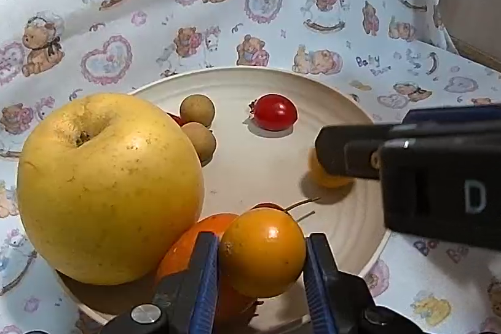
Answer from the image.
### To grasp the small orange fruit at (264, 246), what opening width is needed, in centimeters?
About 2.8 centimeters.

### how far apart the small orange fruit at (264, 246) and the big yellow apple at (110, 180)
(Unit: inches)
About 2.4 inches.

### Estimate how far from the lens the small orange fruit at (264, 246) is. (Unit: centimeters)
About 10.7 centimeters.

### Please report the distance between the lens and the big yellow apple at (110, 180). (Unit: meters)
About 0.127 meters.

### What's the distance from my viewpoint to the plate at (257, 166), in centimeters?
About 22.7 centimeters.

